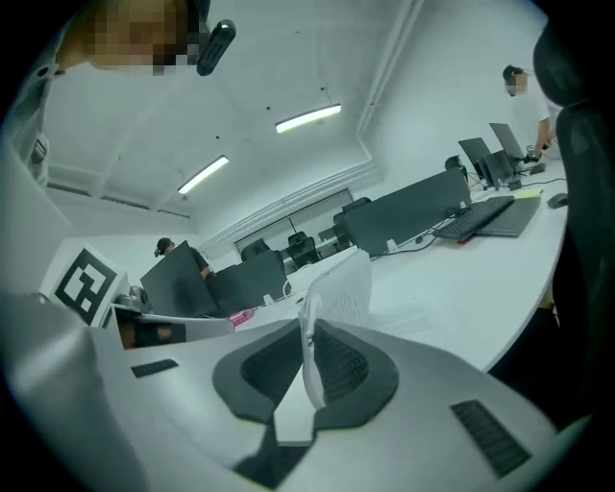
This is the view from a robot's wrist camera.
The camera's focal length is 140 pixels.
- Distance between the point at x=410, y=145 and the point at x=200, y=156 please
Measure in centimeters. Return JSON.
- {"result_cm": 400.7}
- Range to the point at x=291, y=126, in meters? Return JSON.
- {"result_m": 1.999}
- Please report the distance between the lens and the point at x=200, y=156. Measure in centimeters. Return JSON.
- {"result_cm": 223.5}
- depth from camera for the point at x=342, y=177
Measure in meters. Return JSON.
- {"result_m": 3.189}
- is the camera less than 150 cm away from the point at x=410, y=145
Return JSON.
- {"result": false}
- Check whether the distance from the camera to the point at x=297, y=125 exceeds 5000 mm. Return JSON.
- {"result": false}
